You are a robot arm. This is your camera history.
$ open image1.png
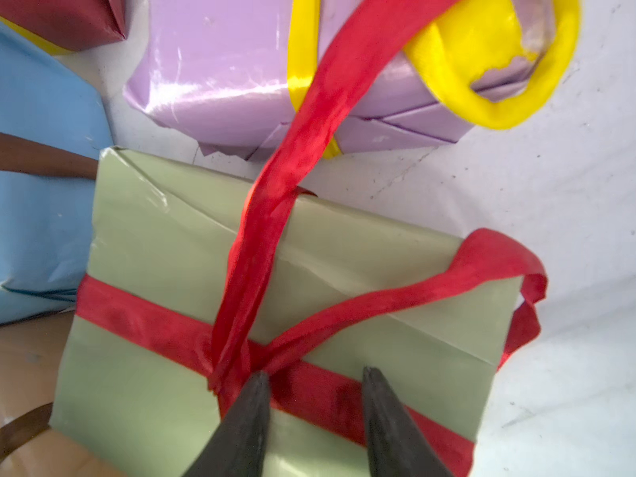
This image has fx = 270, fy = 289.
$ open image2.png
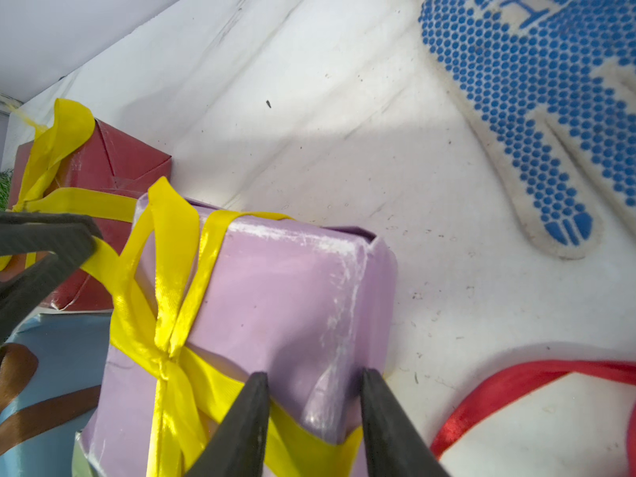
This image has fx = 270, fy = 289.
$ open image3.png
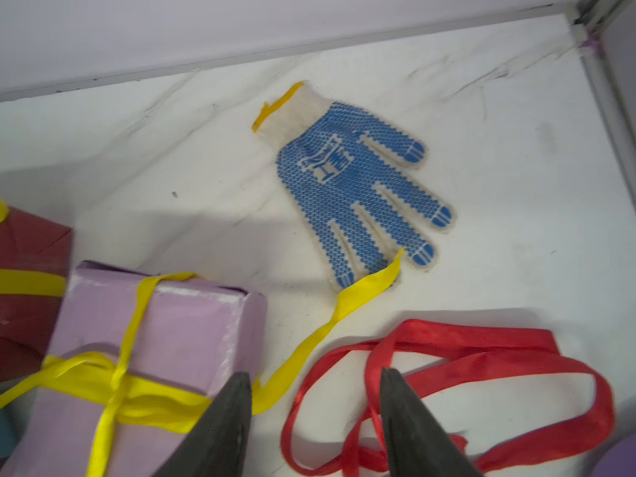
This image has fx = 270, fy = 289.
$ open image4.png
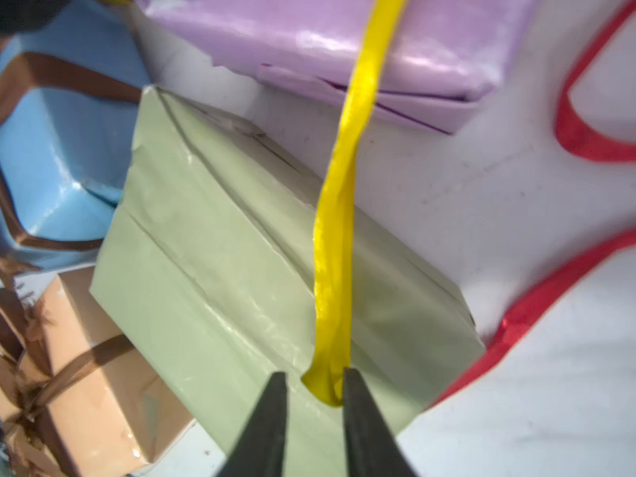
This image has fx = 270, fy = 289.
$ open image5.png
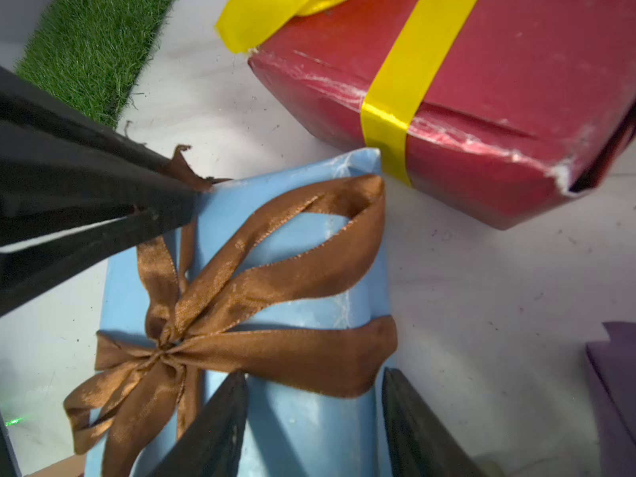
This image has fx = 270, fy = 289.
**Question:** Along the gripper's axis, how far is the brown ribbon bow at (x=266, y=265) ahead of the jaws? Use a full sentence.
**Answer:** Depth-wise, along the approach, the brown ribbon bow at (x=266, y=265) lies in front of the fingers by 1.6 centimetres.

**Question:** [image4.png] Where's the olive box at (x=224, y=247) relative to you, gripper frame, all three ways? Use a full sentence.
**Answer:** Measured from the fingertips in the gripper frame, the olive box at (x=224, y=247) lies 4.0 centimetres left, 2.9 centimetres up and 4.1 centimetres forward.

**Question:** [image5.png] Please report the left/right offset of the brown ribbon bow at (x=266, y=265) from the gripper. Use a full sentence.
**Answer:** With respect to the gripper tips, the lateral displacement of the brown ribbon bow at (x=266, y=265) is 1.7 centimetres left.

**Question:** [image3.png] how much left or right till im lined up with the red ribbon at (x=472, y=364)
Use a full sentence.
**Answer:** The left/right displacement of the red ribbon at (x=472, y=364) relative to the tool tip is 12.8 centimetres right.

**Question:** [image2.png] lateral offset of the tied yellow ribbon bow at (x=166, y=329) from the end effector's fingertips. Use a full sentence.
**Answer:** The lateral offset of the tied yellow ribbon bow at (x=166, y=329) from the gripper fingertips is 6.2 centimetres left.

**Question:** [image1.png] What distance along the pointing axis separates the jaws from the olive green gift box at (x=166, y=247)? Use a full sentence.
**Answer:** The forward distance from the fingertips along the gripper's axis to the olive green gift box at (x=166, y=247) is 3.2 centimetres.

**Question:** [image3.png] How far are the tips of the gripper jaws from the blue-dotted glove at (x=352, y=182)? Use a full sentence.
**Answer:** The distance separating the blue-dotted glove at (x=352, y=182) from the fingertips is 20.2 centimetres.

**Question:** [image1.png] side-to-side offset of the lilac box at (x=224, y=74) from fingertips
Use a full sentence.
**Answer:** Seen from the wrist camera, the lilac box at (x=224, y=74) is offset from the fingertips by 3.1 centimetres left.

